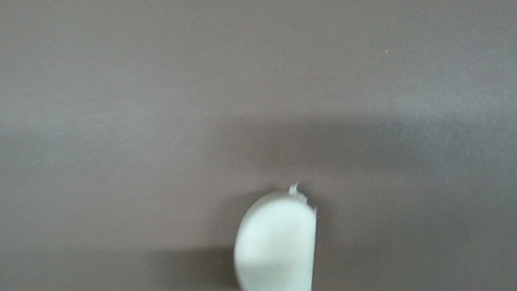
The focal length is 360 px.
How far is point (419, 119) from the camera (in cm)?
21.1
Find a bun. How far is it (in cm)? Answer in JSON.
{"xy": [277, 251], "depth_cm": 19.7}
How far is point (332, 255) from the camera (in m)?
0.23
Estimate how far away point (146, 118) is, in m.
0.21
